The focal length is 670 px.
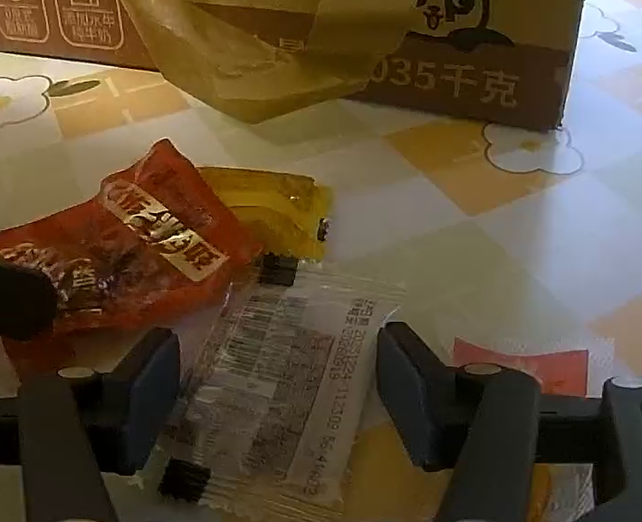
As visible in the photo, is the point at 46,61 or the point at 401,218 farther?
the point at 46,61

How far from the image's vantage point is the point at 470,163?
238 millimetres

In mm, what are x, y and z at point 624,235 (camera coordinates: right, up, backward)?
(100, 6, -207)

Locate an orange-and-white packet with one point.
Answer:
[543,364]

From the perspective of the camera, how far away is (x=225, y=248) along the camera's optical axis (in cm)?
16.5

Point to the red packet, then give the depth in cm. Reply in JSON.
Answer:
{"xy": [136, 256], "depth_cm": 17.0}

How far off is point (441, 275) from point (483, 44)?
0.304ft

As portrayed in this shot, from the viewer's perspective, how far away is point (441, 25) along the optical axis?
233 millimetres

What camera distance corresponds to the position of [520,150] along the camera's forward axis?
24.2 cm

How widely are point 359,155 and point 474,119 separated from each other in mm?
51

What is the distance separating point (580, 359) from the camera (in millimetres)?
157

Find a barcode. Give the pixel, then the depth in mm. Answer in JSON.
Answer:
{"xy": [250, 347], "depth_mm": 151}

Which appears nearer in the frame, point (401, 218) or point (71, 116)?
point (401, 218)

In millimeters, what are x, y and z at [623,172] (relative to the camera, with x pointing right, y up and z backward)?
(113, 30, -232)

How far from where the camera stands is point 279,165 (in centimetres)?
23.9

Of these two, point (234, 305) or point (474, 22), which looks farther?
point (474, 22)

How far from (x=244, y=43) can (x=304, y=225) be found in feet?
0.22

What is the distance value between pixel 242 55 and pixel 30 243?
93 millimetres

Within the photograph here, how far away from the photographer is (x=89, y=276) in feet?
0.56

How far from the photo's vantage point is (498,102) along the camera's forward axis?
24.6 centimetres
